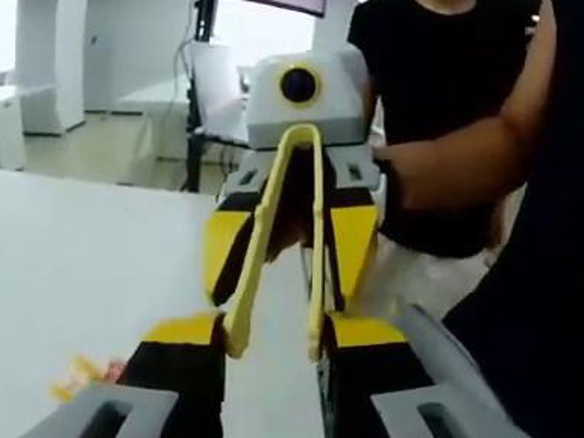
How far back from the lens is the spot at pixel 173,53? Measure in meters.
About 3.94m from the camera.

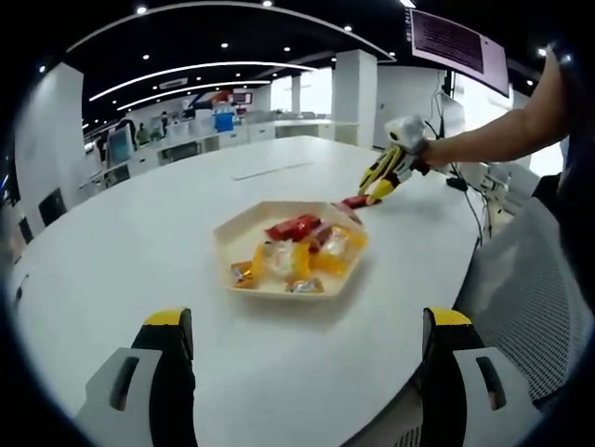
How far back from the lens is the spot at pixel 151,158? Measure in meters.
About 1.60m from the camera.

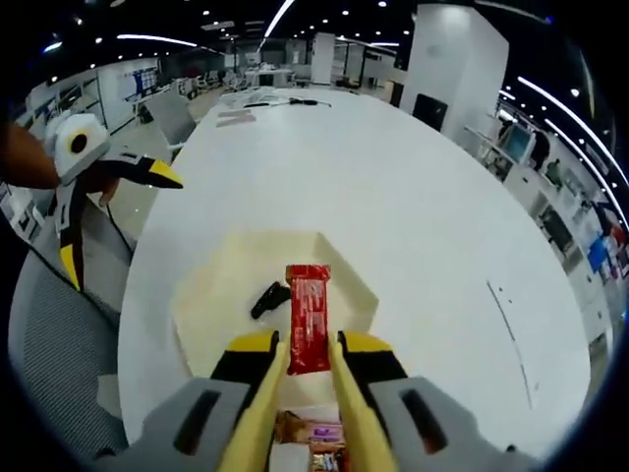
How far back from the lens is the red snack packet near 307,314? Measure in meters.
About 0.14m from the camera.

